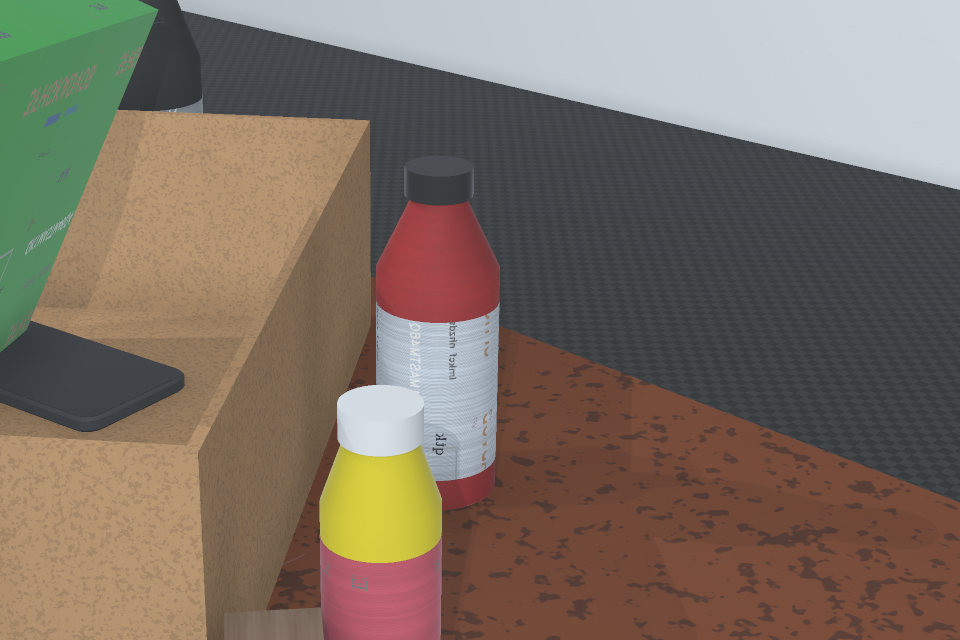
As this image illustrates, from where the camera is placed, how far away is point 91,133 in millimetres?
869

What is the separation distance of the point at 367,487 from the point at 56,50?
250 millimetres

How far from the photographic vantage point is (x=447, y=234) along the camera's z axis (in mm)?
746

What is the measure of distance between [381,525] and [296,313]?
173 millimetres

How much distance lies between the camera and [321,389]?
2.689ft

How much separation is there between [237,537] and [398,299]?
15.2cm

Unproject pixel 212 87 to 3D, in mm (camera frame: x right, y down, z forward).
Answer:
(-716, -623, 4644)

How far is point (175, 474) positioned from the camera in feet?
1.88

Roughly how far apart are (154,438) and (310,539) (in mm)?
123

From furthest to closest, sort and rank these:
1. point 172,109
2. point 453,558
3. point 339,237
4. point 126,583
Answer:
point 172,109
point 339,237
point 453,558
point 126,583

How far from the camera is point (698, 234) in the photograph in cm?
363.1

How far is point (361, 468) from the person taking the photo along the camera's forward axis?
591 millimetres

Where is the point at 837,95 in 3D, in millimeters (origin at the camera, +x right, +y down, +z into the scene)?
(841, -528, 4080)

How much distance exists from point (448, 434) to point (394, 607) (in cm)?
17.5

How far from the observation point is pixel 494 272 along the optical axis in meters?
0.76

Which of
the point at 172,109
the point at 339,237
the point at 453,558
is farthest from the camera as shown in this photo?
the point at 172,109

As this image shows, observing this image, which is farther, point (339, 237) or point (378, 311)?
point (339, 237)

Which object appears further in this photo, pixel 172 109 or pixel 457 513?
pixel 172 109

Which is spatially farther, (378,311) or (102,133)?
(102,133)

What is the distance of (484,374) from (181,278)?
0.27 metres

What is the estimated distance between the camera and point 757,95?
13.849 feet

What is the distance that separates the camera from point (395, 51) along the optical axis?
16.256ft

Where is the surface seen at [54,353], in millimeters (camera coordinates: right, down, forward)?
(-224, 18, 912)
